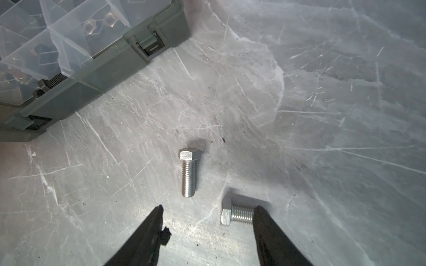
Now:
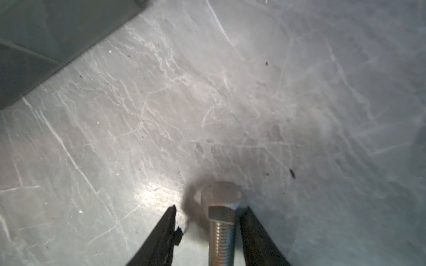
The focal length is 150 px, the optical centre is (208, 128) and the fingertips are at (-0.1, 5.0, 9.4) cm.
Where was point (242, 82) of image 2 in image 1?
[198, 97]
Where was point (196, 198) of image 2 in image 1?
[176, 159]
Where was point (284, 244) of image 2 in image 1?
[222, 178]
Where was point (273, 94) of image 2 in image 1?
[212, 101]
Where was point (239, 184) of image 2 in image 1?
[198, 148]
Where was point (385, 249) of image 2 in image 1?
[268, 173]
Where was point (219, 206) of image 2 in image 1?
[185, 152]
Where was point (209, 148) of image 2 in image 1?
[182, 131]
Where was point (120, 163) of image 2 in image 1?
[134, 144]
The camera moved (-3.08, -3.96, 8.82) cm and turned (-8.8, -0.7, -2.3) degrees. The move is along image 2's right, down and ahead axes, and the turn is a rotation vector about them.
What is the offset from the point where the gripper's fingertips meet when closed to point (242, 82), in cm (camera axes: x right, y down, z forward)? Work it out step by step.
In image 1: (198, 97)
Lens distortion: small
Without the rotation = (198, 97) rotated by (8.8, 0.7, 2.3) degrees = (201, 72)
Disparity in x = 201 - 242 = -41 px
Pixels from centre = 201 - 208 = -7 px
Depth = (focal length · move right - pixels from centre · move ahead) / disparity = (150 · (-3.08) - (-7) · 8.82) / (-41) = (-462 - (-61.74)) / (-41) = -400.26 / (-41) = 9.8 cm
Right of the camera ≈ 2.2 cm
Down from the camera ≈ -2.8 cm
Offset = (right, down, depth) - fingertips = (2.2, -2.8, 9.8) - (-0.1, 5.0, 9.4) = (2.3, -7.8, 0.4) cm
Would closing now pinch that exact spot? no
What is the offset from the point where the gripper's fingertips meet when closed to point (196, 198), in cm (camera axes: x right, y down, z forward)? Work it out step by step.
In image 1: (176, 159)
Lens distortion: small
Without the rotation = (176, 159) rotated by (8.8, 0.7, 2.3) degrees = (178, 134)
Disparity in y = 134 - 198 = -64 px
Pixels from centre = 134 - 128 = 6 px
Depth = (focal length · move down - pixels from centre · move ahead) / disparity = (150 · (-3.96) - 6 · 8.82) / (-64) = (-594 - 52.92) / (-64) = -646.92 / (-64) = 10.1 cm
Right of the camera ≈ -0.8 cm
Down from the camera ≈ 4.4 cm
Offset = (right, down, depth) - fingertips = (-0.8, 4.4, 10.1) - (-0.1, 5.0, 9.4) = (-0.7, -0.6, 0.7) cm
Would closing now pinch that exact spot? maybe
